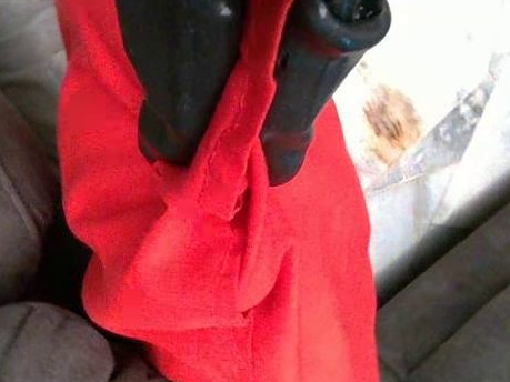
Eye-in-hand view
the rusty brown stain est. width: 107 millimeters
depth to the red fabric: 82 millimeters
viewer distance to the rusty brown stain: 817 millimeters
